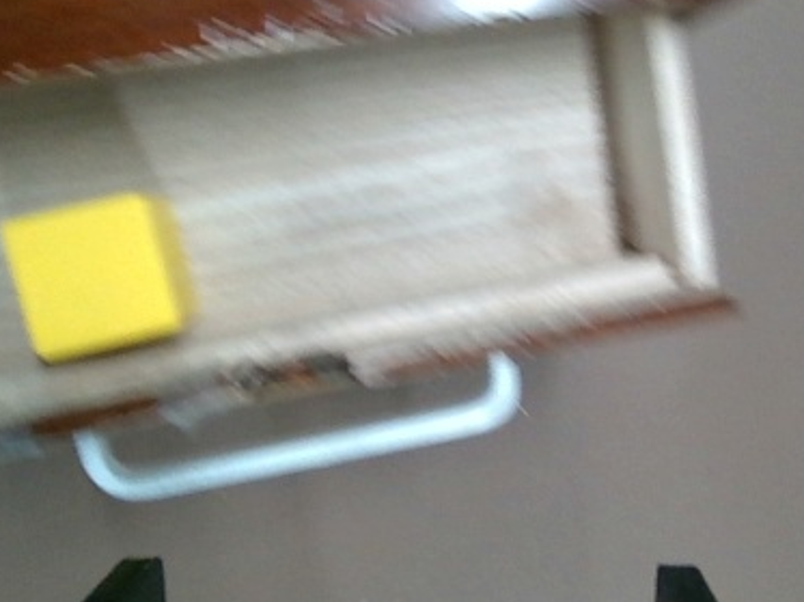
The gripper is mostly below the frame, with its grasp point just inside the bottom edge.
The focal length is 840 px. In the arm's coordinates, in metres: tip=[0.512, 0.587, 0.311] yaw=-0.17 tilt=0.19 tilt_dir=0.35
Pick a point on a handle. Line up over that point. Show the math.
Handle: pixel (483, 413)
Going straight down, the gripper lands at: (373, 426)
Error right in the image ≈ 0.044 m
Error up in the image ≈ 0.003 m
Image right, in the arm's axes = (cos(yaw), sin(yaw)) = (cos(-0.17), sin(-0.17)) = (0.986, -0.169)
Image up, in the arm's axes = (-sin(yaw), cos(yaw)) = (0.169, 0.986)
Move = error right * image right + error up * image up = 0.044 * (0.986, -0.169) + 0.003 * (0.169, 0.986) = (0.044, -0.004) m
Target = tip + move = (0.512, 0.587) + (0.044, -0.004) = (0.556, 0.583) m
Length of the move = sqrt(0.044^2 + (-0.004)^2) = 0.044 m
Lined up before moving (within 0.02 m)? 0.044 >= 0.02, so no
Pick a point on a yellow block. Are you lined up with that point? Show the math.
Yellow block: pixel (102, 277)
Going straight down, the gripper lands at: (373, 426)
Error right in the image ≈ -0.095 m
Error up in the image ≈ 0.060 m
Image right, in the arm's axes = (cos(yaw), sin(yaw)) = (cos(-0.17), sin(-0.17)) = (0.986, -0.169)
Image up, in the arm's axes = (-sin(yaw), cos(yaw)) = (0.169, 0.986)
Move = error right * image right + error up * image up = -0.095 * (0.986, -0.169) + 0.060 * (0.169, 0.986) = (-0.084, 0.075) m
Target = tip + move = (0.512, 0.587) + (-0.084, 0.075) = (0.428, 0.662) m
Length of the move = sqrt((-0.084)^2 + 0.075^2) = 0.113 m
Lined up (within 0.02 m)? 0.113 >= 0.02, so no
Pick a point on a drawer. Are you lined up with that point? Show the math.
Drawer: pixel (397, 203)
Going straight down, the gripper lands at: (373, 426)
Error right in the image ≈ 0.013 m
Error up in the image ≈ 0.089 m
Image right, in the arm's axes = (cos(yaw), sin(yaw)) = (cos(-0.17), sin(-0.17)) = (0.986, -0.169)
Image up, in the arm's axes = (-sin(yaw), cos(yaw)) = (0.169, 0.986)
Move = error right * image right + error up * image up = 0.013 * (0.986, -0.169) + 0.089 * (0.169, 0.986) = (0.028, 0.086) m
Target = tip + move = (0.512, 0.587) + (0.028, 0.086) = (0.540, 0.673) m
Length of the move = sqrt(0.028^2 + 0.086^2) = 0.090 m
Lined up (within 0.02 m)? 0.090 >= 0.02, so no
